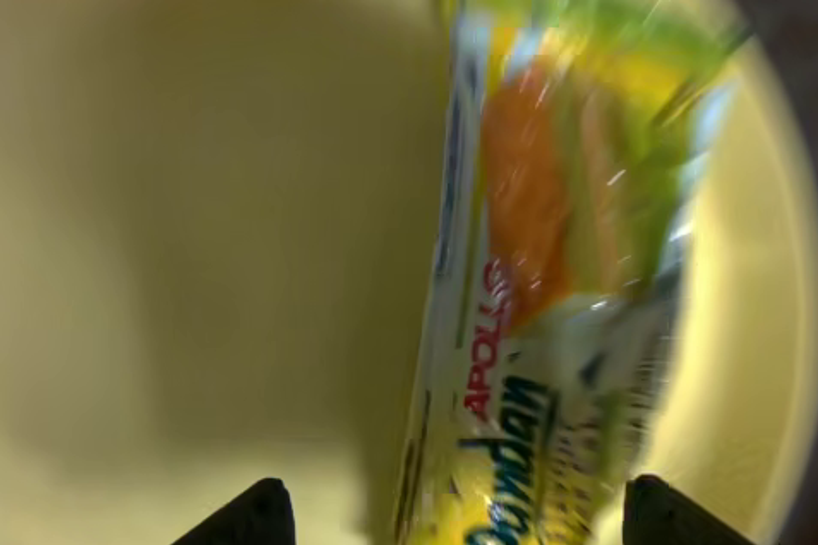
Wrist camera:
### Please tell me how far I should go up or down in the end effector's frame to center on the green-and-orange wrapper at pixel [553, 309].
2.1 cm up

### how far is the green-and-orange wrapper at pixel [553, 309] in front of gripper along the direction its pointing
roughly 3.3 cm

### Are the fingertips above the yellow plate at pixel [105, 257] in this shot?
no

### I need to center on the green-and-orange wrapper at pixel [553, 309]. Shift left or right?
right

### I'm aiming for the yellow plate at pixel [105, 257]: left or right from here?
left

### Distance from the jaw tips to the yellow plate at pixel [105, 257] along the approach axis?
roughly 3.3 cm

